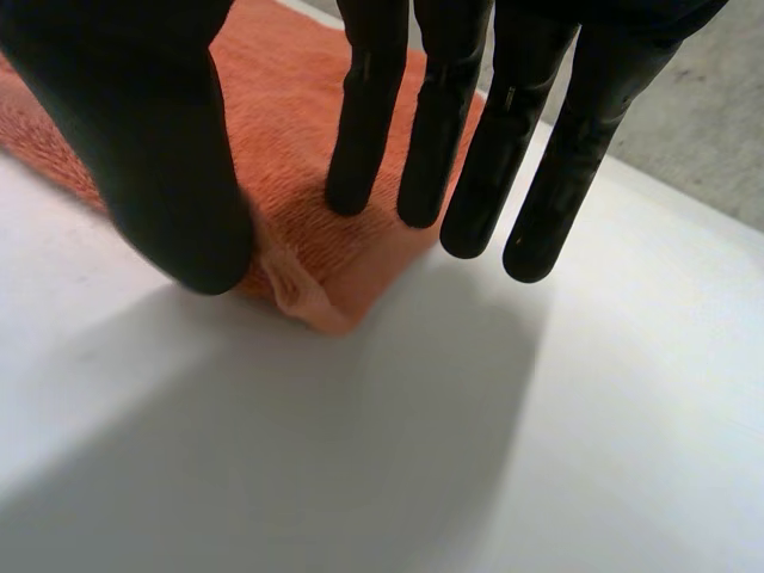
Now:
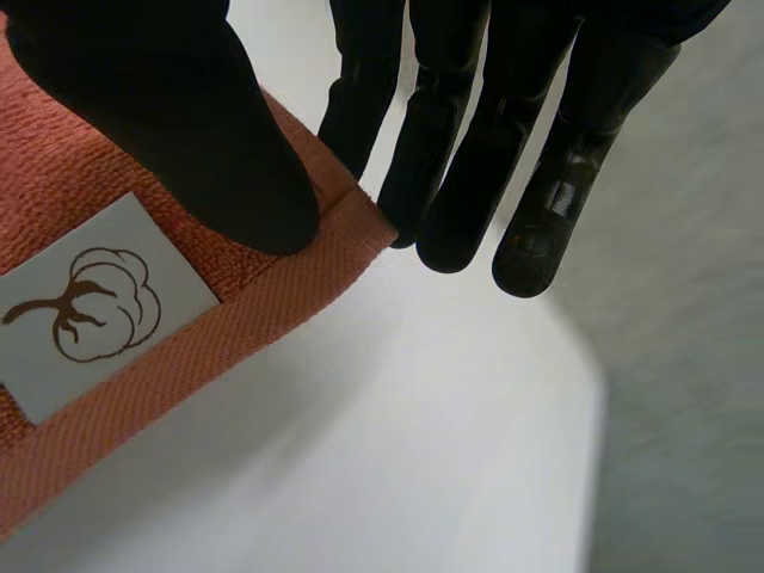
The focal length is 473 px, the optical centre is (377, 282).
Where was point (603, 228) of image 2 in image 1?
[741, 97]
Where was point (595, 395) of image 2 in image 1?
out of view
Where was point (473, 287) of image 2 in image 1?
[637, 202]
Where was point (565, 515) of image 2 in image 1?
out of view
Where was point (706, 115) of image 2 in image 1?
out of view
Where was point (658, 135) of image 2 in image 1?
out of view
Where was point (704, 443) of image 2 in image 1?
out of view
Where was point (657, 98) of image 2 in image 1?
out of view
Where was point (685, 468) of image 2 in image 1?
out of view
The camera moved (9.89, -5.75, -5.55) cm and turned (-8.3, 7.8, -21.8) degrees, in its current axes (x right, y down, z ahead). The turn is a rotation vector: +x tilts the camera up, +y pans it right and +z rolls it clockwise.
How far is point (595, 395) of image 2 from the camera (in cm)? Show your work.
Same point in image 1: out of view, so can't triangulate
Depth by eye ≈ 59.3 cm
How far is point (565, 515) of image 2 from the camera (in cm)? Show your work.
Same point in image 1: out of view, so can't triangulate
Depth by eye ≈ 42.3 cm
